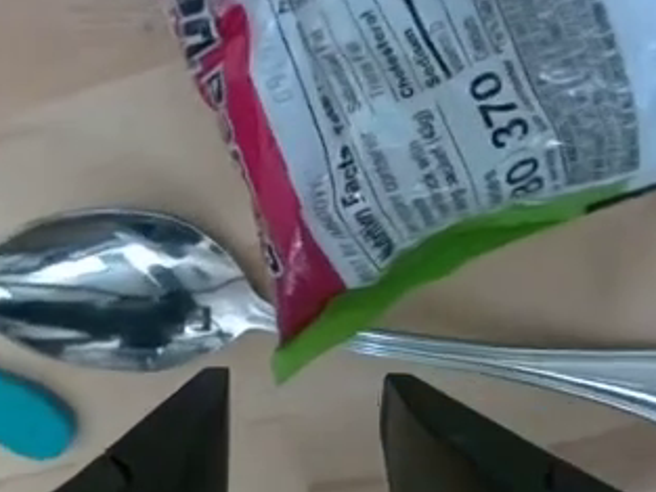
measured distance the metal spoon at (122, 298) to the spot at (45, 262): 18mm
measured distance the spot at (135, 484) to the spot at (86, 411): 112mm
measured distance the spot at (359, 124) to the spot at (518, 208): 35mm
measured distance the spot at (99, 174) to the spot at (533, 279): 102mm
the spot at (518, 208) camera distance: 127mm
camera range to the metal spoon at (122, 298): 141mm
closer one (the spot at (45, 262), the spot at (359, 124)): the spot at (359, 124)
